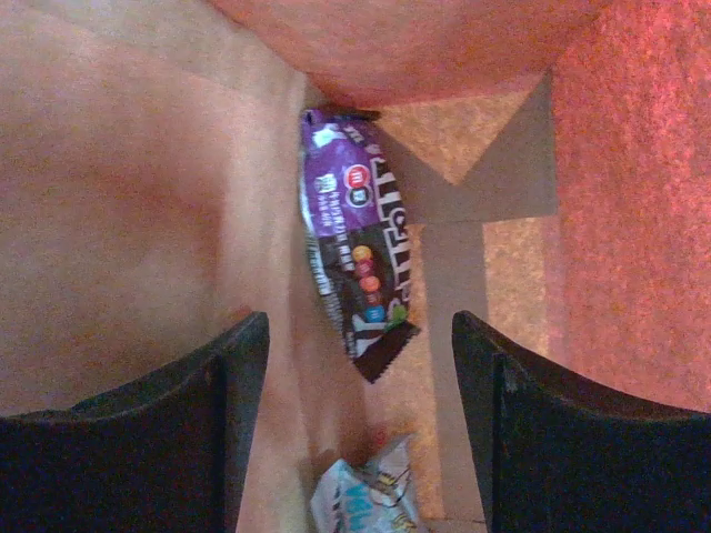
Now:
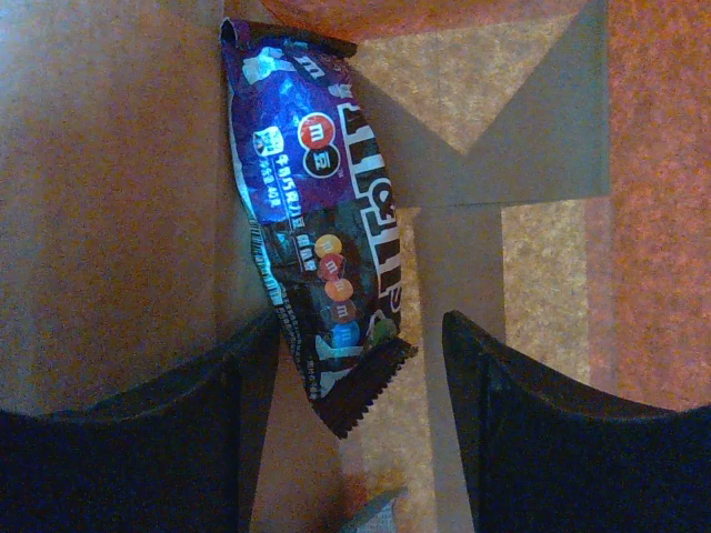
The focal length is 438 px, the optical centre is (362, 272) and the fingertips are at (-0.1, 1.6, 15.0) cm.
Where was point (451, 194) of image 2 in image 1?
[446, 214]
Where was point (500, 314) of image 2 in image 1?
[483, 300]
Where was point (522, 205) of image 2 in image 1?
[497, 222]
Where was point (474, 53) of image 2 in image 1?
[462, 116]
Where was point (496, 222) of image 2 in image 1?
[479, 234]
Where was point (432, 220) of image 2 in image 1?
[433, 232]
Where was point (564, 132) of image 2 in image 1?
[526, 170]
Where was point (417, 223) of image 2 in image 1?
[422, 235]
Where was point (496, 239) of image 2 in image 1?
[479, 245]
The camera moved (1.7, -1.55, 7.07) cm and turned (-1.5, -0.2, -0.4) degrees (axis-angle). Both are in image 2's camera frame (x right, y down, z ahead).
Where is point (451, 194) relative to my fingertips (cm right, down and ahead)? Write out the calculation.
Same point in image 1: (446, 214)
Lens distortion: small
Corrected for the turn = (446, 214) rotated by (1.5, 0.2, 0.4) degrees = (448, 203)
Parallax in y = 203 − 194 = 9 px, too small to triangulate
Depth by eye ≈ 16.4 cm
Right of the camera = (x − centre x) × depth ÷ focal length = (451 − 362) × 16.4 ÷ 438 = 3.3 cm
Down from the camera = (y − centre y) × depth ÷ focal length = (194 − 272) × 16.4 ÷ 438 = -2.9 cm
From the fingertips = (right, down, depth) − fingertips = (3.3, -2.9, 16.4) − (-0.1, 1.6, 15.0) = (3.4, -4.5, 1.4) cm
Between the fingers? no
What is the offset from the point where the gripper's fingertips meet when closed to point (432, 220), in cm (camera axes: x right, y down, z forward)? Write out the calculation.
Same point in image 1: (433, 232)
Lens distortion: small
Corrected for the turn = (433, 232) rotated by (1.5, 0.2, 0.4) degrees = (435, 221)
Parallax in x = 435 − 432 = 3 px, too small to triangulate
Depth by eye ≈ 16.7 cm
Right of the camera = (x − centre x) × depth ÷ focal length = (432 − 362) × 16.7 ÷ 438 = 2.7 cm
Down from the camera = (y − centre y) × depth ÷ focal length = (220 − 272) × 16.7 ÷ 438 = -2.0 cm
From the fingertips = (right, down, depth) − fingertips = (2.7, -2.0, 16.7) − (-0.1, 1.6, 15.0) = (2.8, -3.6, 1.7) cm
Between the fingers? no
